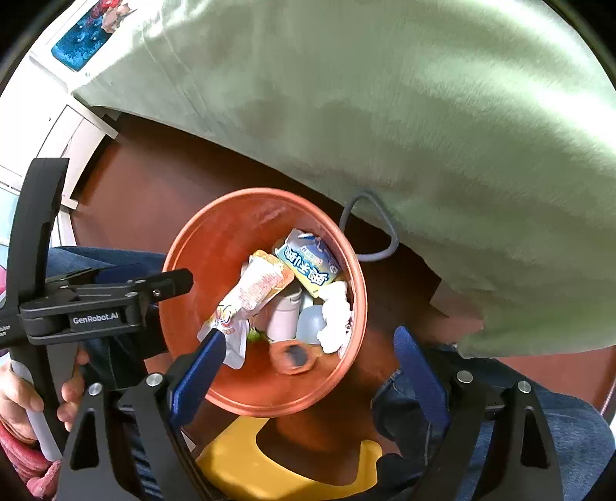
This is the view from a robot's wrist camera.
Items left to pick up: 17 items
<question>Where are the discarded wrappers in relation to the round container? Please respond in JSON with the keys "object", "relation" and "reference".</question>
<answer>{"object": "discarded wrappers", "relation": "in", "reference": "round container"}</answer>
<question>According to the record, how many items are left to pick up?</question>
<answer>17 items</answer>
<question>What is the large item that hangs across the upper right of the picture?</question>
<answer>It is a pale green cloth.</answer>
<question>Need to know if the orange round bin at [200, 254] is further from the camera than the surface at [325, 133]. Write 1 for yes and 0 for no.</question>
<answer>1</answer>
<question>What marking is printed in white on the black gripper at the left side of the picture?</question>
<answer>The gripper bears the printed text "GenRobot.AI".</answer>
